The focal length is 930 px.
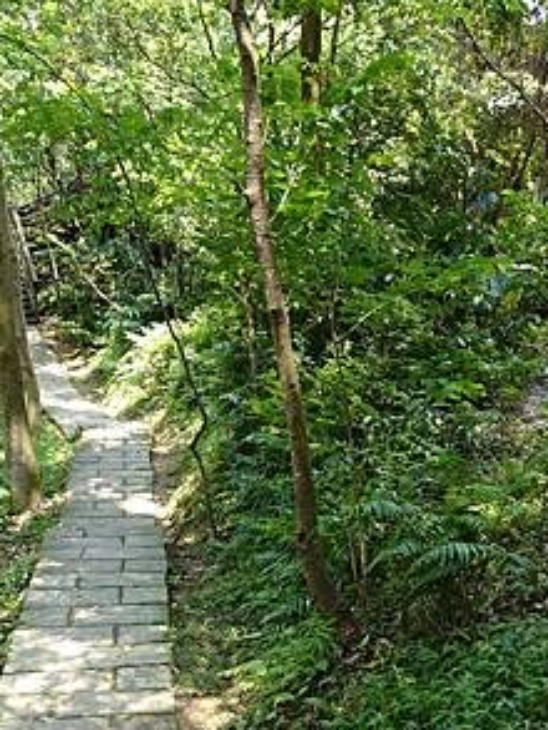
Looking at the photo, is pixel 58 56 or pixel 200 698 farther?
pixel 58 56

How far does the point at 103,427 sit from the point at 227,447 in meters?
5.41

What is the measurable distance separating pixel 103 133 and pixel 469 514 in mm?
3784

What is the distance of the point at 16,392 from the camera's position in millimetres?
9110

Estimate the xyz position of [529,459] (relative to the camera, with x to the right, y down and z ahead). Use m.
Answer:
(1.74, 0.65, 6.20)

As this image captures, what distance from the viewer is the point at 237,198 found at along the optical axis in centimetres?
685

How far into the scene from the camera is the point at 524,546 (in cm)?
510

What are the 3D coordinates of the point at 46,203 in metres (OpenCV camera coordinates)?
(-5.82, -4.10, 25.17)

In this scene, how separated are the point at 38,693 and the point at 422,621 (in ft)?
8.05

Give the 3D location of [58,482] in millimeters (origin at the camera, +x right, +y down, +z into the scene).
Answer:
(-2374, 1316, 10494)

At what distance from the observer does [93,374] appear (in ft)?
59.9

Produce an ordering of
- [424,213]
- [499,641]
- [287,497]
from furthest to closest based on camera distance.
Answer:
[424,213] → [287,497] → [499,641]

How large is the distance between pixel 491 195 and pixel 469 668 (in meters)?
8.29

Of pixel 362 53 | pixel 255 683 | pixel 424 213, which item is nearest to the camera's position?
pixel 255 683

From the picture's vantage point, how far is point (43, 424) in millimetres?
12850

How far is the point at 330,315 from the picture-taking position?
5.94 m

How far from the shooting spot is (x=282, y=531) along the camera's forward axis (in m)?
5.76

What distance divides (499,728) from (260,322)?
6.27 metres

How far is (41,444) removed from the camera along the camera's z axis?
1180 centimetres

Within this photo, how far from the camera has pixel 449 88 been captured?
12225 mm

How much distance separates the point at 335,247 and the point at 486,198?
6142 mm

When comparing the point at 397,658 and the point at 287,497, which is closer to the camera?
the point at 397,658
